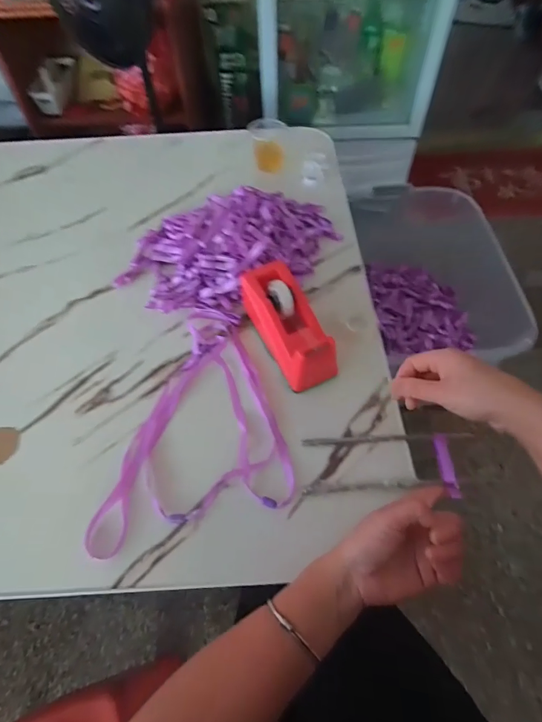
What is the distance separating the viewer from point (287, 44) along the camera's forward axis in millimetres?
1455

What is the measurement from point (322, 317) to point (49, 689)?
1077 mm

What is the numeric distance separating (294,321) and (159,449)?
20.5 centimetres

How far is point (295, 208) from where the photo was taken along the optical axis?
0.617 meters

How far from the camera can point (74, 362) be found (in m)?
0.531

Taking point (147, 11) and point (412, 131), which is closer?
point (147, 11)

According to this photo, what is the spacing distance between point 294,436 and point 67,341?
0.348m

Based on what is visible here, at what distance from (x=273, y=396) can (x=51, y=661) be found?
985 mm

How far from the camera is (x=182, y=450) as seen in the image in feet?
1.333

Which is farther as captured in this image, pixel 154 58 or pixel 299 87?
pixel 299 87

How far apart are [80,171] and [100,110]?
40.75 inches

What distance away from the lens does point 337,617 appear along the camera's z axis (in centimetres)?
29.8

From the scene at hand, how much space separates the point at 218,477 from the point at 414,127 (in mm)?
1614

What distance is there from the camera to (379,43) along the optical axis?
158.9 cm

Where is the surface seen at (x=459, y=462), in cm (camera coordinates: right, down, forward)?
(56.6, 30.6, 112.8)

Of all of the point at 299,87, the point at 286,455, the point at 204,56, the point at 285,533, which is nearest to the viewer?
the point at 285,533

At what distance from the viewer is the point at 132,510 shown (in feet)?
1.223

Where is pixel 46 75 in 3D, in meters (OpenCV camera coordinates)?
(-0.869, -1.109, 1.457)

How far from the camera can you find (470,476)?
1.107 metres

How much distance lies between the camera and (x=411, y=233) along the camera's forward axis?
3.261 feet

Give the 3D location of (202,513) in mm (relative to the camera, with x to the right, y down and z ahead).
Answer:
(-68, 152, 375)

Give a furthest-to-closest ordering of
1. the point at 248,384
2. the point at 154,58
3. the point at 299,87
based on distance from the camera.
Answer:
the point at 299,87 → the point at 154,58 → the point at 248,384

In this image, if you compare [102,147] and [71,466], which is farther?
[102,147]
